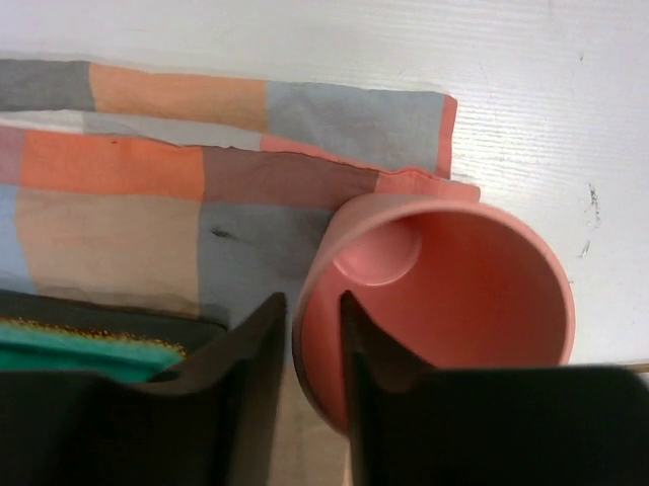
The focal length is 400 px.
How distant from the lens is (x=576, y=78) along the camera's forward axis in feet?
0.765

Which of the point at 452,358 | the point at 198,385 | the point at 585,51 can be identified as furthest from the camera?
the point at 585,51

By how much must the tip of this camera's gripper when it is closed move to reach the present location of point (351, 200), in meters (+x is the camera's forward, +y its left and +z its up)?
(0.068, -0.019, 0.043)

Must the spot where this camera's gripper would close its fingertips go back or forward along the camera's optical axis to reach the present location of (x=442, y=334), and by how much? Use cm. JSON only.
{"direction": "forward", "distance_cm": 2.5}

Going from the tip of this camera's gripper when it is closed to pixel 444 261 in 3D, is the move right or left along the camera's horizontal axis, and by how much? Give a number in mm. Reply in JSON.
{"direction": "right", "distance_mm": 64}

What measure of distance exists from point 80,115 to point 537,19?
0.272 metres

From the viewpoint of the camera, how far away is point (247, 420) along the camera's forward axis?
81 millimetres

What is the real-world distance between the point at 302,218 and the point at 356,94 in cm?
7.9

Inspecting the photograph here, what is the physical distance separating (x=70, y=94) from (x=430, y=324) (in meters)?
0.241

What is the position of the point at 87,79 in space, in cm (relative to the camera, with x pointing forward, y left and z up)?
(23.3, 14.1, 9.8)

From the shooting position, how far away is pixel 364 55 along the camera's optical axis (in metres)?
0.233

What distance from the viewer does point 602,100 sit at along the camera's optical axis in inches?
9.25

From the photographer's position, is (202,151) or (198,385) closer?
(198,385)

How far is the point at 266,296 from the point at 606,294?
21.7 centimetres

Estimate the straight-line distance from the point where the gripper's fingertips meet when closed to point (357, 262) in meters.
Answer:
0.089

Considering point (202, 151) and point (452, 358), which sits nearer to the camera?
point (452, 358)

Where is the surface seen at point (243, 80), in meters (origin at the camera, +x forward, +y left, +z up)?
(0.233, 0.048, 0.097)

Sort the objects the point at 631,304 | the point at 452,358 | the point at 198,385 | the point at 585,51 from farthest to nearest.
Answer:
the point at 631,304, the point at 585,51, the point at 452,358, the point at 198,385

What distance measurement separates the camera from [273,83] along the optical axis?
0.233m

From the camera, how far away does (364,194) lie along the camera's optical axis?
21.9 cm

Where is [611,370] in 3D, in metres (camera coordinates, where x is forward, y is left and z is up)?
(0.034, -0.024, -0.011)

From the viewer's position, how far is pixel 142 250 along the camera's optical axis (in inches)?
9.44

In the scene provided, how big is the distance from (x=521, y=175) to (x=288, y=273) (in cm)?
15.4

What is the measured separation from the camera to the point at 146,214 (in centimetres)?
23.6

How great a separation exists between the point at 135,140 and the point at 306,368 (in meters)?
0.179

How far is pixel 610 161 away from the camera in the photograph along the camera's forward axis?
241 mm

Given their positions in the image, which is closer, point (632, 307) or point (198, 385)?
point (198, 385)
